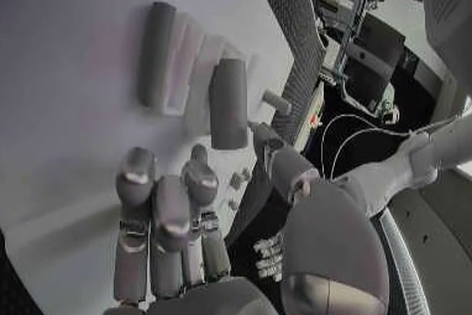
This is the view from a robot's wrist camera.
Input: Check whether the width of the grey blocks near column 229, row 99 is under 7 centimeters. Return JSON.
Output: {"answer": true}
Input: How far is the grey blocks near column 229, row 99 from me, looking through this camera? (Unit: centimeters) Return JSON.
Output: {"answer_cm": 12.3}
